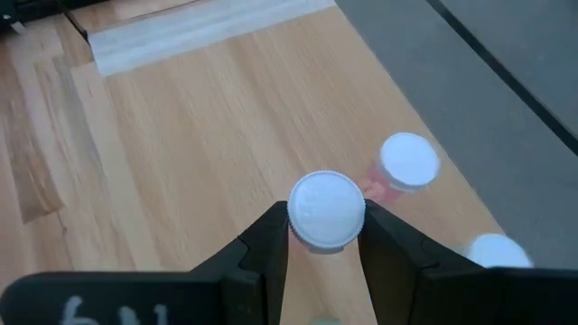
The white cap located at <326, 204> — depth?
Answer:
Its depth is about 9.6 cm.
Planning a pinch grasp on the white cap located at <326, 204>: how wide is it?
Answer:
It measures about 2.6 cm.
